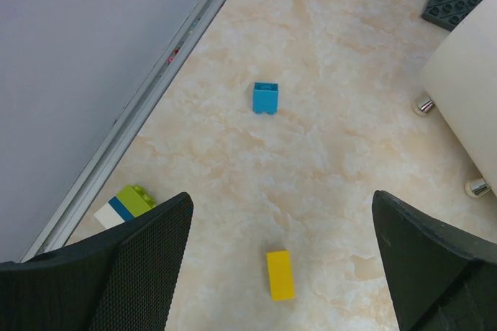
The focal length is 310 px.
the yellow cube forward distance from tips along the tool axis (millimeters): 54
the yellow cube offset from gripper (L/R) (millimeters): left by 5
